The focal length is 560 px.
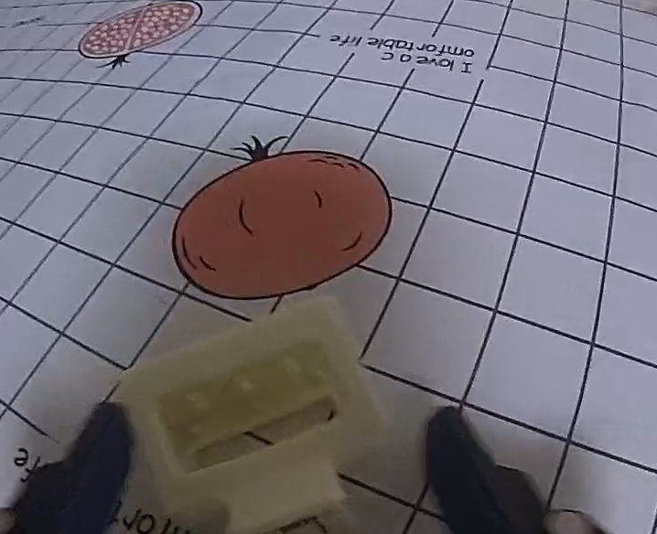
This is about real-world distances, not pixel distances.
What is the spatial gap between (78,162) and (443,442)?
18.6 cm

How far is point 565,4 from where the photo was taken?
0.253m

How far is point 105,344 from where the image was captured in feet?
0.522

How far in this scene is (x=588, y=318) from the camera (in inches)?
5.80

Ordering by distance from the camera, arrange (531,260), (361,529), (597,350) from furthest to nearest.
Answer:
(531,260) > (597,350) > (361,529)

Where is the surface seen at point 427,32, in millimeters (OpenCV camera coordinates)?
(48, -109, 245)

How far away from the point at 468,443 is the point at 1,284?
0.166 metres

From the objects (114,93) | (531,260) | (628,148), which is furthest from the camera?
(114,93)

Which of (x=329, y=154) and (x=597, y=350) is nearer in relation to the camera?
(x=597, y=350)

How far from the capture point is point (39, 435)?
0.141 metres

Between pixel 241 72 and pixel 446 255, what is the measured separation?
0.133 m

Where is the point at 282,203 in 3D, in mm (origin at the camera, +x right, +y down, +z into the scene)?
(-15, -21, 186)

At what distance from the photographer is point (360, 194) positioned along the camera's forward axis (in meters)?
0.185

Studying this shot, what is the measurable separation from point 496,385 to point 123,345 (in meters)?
0.106

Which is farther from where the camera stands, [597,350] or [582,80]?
[582,80]

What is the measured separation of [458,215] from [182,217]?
0.303 feet

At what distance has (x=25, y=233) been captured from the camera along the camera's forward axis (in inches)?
7.62

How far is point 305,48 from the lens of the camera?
9.66 inches

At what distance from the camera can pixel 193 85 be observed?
23.8 cm

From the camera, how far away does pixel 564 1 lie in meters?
0.254

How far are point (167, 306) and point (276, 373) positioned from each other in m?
0.058

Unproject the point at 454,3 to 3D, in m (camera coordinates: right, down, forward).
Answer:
(0.067, -0.134, 0.260)
